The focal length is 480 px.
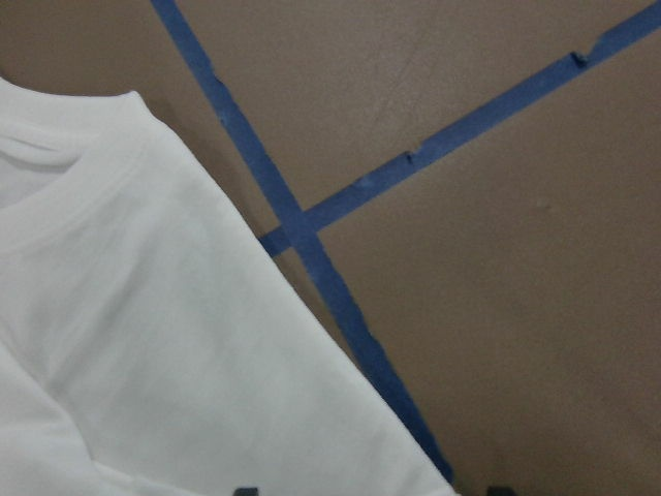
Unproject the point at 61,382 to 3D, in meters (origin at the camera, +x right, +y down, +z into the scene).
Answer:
(-0.101, 0.051, 0.178)

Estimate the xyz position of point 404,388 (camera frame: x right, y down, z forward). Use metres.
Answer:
(0.024, 0.047, 0.158)

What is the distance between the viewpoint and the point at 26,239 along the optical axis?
20.1 centimetres

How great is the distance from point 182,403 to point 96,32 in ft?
0.60

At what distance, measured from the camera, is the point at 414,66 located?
195 mm

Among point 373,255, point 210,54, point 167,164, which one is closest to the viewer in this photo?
point 373,255

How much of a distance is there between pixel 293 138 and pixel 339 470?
124mm

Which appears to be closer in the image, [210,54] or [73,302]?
[73,302]

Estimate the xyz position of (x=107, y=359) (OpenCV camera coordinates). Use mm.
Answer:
(-83, 42, 178)

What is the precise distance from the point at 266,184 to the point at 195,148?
38 millimetres

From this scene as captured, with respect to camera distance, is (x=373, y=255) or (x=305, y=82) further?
(x=305, y=82)

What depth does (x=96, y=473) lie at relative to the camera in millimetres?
165

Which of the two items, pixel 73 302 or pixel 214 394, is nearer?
pixel 214 394

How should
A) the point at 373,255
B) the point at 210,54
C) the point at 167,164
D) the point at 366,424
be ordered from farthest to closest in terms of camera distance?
the point at 210,54 → the point at 167,164 → the point at 373,255 → the point at 366,424

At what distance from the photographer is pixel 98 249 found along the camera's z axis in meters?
0.19

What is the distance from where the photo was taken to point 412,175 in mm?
181

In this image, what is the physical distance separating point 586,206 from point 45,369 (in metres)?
0.21

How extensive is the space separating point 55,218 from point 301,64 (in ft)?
0.40

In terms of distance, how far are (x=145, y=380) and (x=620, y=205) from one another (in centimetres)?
17.8

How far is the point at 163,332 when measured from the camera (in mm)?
176

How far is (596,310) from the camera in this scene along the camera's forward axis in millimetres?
154

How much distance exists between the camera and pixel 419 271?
16.9 cm

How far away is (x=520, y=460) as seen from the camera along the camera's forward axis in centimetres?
14.6
